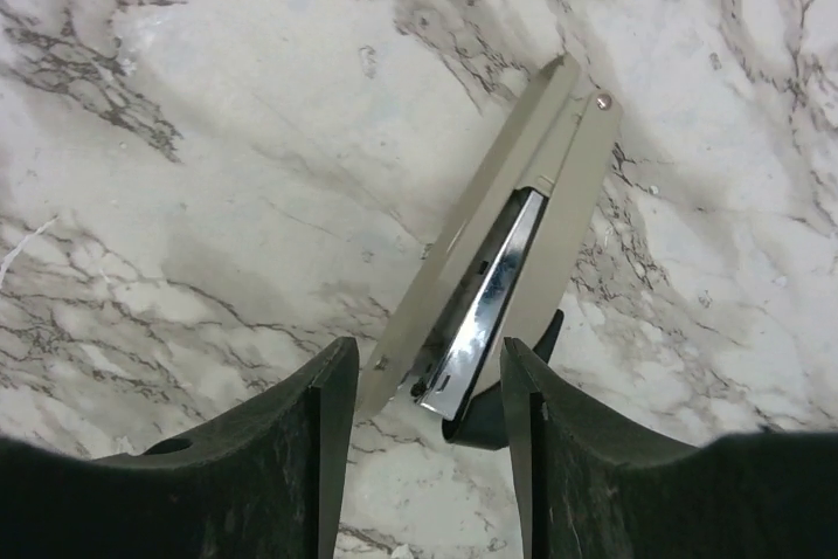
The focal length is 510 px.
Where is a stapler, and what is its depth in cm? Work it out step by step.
Position in the image: (489, 284)
Opposite edges: (432, 411), (583, 97)
Apparent span = √((583 - 432)² + (411 - 97)²) = 348 px
Physical span ≈ 13.2 cm
Depth = focal length · physical span / apparent span = 510 · 13.2 / 348 = 19.3 cm
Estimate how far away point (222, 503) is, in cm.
5.9
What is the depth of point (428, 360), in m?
0.206
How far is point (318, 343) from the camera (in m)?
0.208
